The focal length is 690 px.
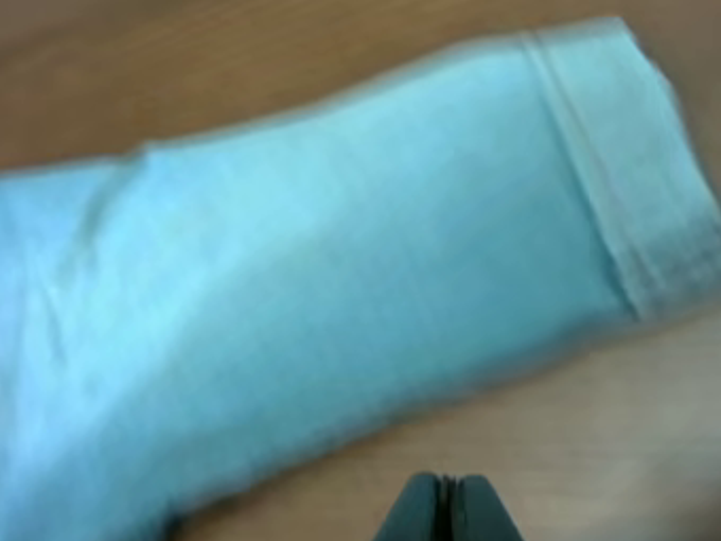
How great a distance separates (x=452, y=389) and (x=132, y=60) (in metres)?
0.261

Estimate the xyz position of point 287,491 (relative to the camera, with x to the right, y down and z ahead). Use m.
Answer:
(-0.025, 0.078, 0.251)

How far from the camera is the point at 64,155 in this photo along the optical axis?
38.3 cm

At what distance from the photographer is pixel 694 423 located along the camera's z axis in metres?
0.187

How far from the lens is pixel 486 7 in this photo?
0.887 ft

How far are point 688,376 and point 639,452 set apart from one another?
1.05 inches

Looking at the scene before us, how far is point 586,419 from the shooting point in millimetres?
204

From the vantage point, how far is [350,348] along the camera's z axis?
0.241 metres

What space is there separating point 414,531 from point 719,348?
152 millimetres

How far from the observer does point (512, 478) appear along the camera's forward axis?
210mm

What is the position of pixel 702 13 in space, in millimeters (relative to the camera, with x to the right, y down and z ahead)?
(118, -89, 222)

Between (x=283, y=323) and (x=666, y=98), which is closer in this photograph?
(x=666, y=98)

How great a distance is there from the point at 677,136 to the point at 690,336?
2.59 inches

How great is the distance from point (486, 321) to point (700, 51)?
0.117 metres

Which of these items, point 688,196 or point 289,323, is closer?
point 688,196

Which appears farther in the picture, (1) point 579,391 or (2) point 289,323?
(2) point 289,323

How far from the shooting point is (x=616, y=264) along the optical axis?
21.1 centimetres

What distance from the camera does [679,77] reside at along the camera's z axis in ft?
0.722

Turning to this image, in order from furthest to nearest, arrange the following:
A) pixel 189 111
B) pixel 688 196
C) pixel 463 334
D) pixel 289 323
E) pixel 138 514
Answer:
1. pixel 189 111
2. pixel 138 514
3. pixel 289 323
4. pixel 463 334
5. pixel 688 196

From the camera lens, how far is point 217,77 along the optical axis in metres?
0.340

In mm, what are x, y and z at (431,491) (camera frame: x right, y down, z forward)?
(9, 27, 85)

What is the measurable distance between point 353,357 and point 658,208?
0.113 metres

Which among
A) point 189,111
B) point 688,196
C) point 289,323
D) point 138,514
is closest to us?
point 688,196
